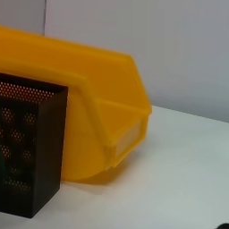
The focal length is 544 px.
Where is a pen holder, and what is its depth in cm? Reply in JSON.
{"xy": [13, 143], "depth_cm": 47.0}
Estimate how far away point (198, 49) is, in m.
0.870
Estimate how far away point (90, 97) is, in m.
0.517
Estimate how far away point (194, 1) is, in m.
0.841
